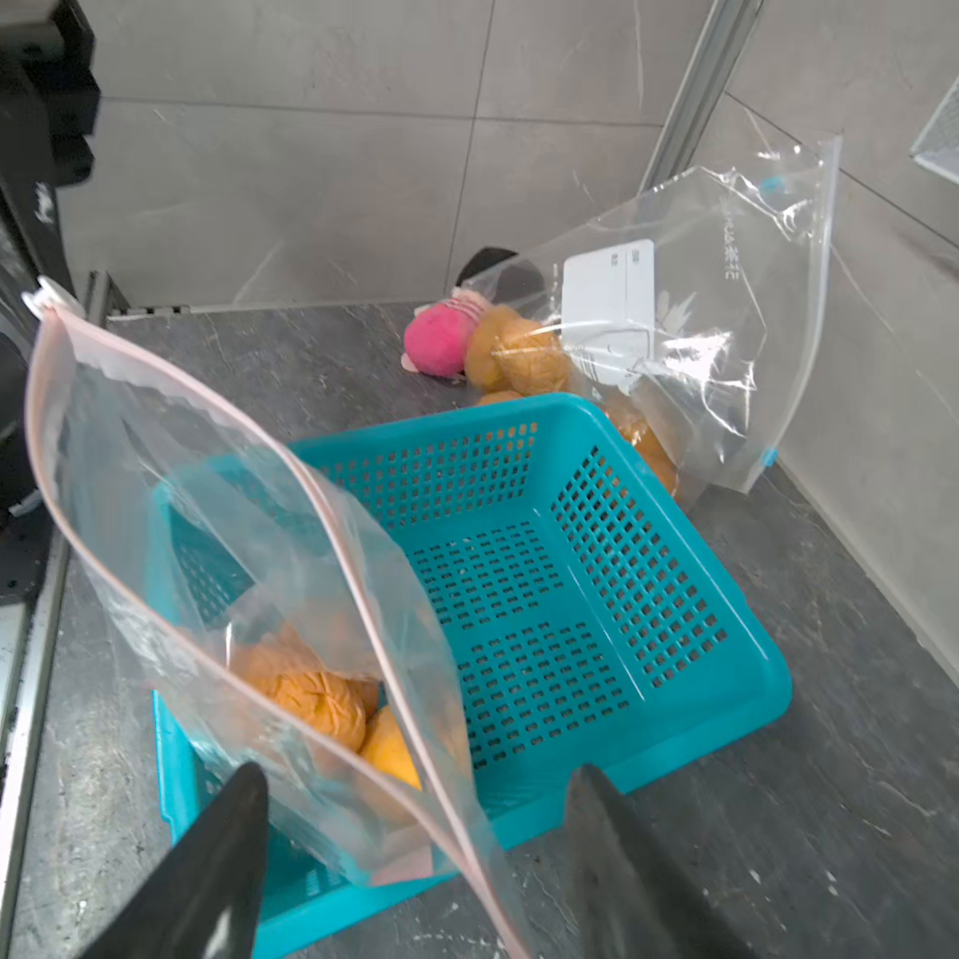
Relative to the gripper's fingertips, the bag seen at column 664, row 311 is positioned 18.8 centimetres to the right, 0.9 centimetres up and 38.1 centimetres forward.
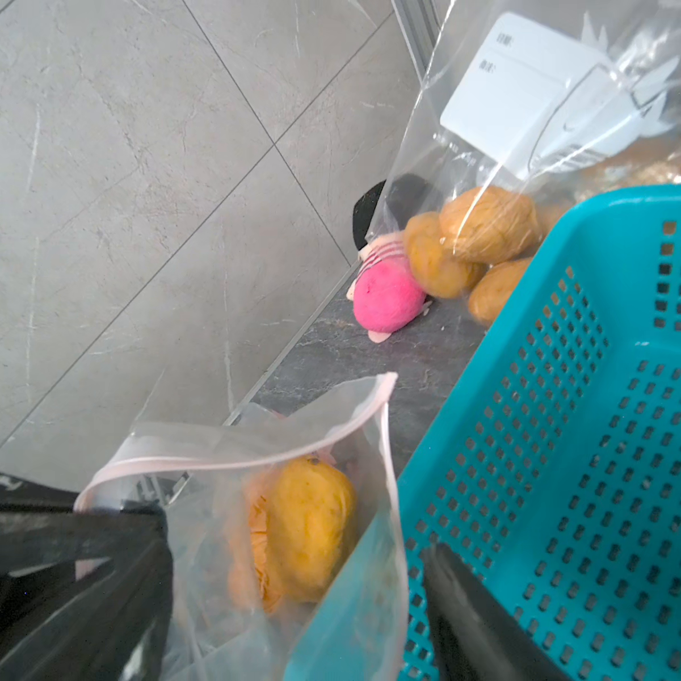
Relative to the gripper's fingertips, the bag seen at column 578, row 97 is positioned 16.3 centimetres to the right, 10.8 centimetres up and 20.4 centimetres forward.
